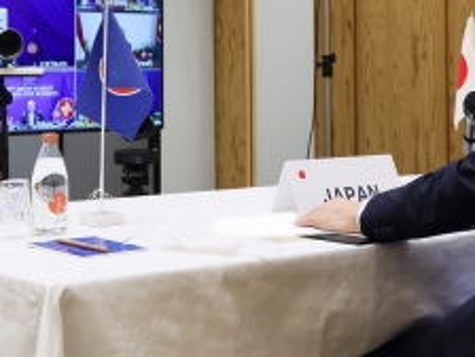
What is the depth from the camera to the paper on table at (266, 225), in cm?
221.4
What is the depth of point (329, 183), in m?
2.38
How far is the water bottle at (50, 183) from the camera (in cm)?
212.3
